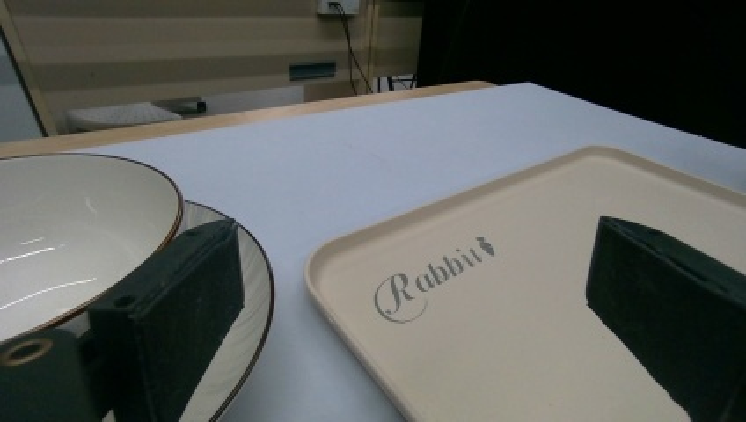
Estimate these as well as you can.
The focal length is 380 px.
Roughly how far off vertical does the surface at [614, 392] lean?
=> 88 deg
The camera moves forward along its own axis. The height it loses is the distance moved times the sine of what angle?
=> 33 deg
